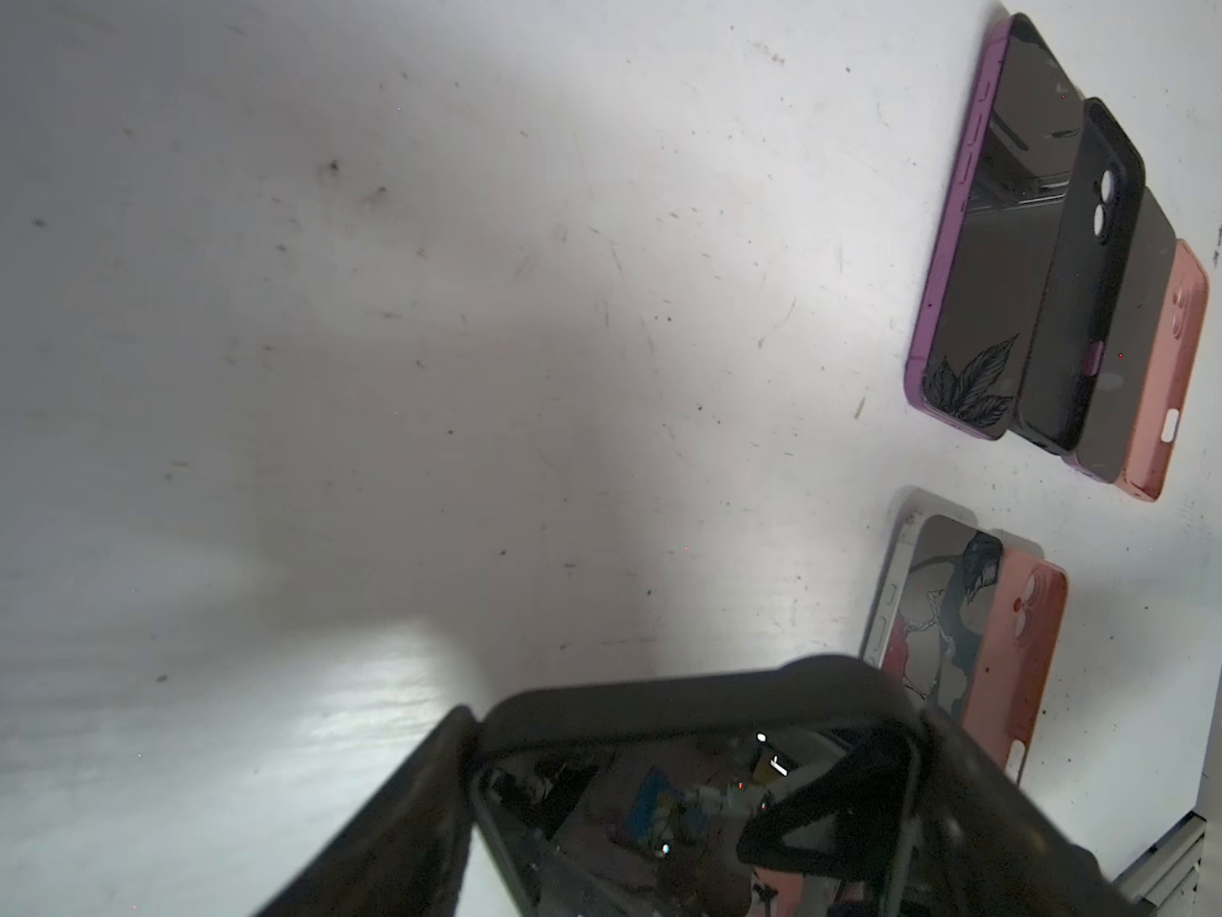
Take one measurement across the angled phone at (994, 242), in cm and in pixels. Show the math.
Actual size ≈ 14.7 cm
Opposite edges: (950, 423), (1044, 42)
Apparent size = √((1044 - 950)² + (423 - 42)²) = 392 px
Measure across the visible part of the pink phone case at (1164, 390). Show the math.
Actual size ≈ 15.7 cm
Opposite edges: (1138, 497), (1197, 259)
Apparent size = √((1197 - 1138)² + (497 - 259)²) = 245 px
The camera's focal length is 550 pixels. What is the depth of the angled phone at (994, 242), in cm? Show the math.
Depth = focal length · actual size / apparent size = 550 · 14.7 / 392 = 20.6 cm
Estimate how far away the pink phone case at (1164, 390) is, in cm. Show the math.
Depth = focal length · actual size / apparent size = 550 · 15.7 / 245 = 35.2 cm
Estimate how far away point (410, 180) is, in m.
0.106
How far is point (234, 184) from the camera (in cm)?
9.2
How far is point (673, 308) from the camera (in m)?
0.143
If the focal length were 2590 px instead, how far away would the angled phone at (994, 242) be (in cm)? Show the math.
Depth = focal length · actual size / apparent size = 2590 · 14.7 / 392 = 97.1 cm
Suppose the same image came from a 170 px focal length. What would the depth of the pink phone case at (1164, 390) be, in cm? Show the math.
Depth = focal length · actual size / apparent size = 170 · 15.7 / 245 = 10.9 cm
